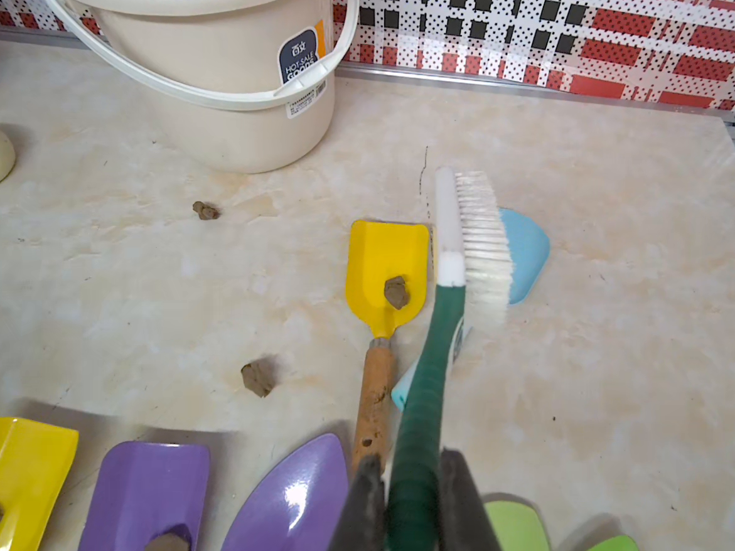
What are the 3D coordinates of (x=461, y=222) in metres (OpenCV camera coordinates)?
(0.038, -0.020, 0.164)

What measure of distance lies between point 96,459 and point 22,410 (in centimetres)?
6.9

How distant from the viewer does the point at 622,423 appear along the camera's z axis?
30.5 centimetres

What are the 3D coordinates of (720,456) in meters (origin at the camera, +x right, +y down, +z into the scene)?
(0.259, 0.123, 0.292)

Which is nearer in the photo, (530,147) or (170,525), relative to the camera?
(170,525)

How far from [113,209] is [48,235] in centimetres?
5.4

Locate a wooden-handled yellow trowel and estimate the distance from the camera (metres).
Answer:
(387, 263), 0.365 metres

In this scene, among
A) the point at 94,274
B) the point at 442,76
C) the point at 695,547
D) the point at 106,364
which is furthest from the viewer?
the point at 442,76

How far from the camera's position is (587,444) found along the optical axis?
300 millimetres

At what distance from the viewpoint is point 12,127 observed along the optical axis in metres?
0.471

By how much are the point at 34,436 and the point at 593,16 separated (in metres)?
0.632

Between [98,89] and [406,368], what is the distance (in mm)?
459

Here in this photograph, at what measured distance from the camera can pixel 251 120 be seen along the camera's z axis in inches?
14.03

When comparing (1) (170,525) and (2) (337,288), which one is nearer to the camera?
(1) (170,525)

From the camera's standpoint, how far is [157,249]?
39.2cm

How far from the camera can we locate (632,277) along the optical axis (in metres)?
0.365

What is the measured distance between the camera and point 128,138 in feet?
1.514

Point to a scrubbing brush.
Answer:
[431,374]

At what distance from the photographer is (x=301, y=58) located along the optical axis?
0.335 metres

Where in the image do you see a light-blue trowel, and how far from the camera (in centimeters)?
(528, 257), 36.2 centimeters
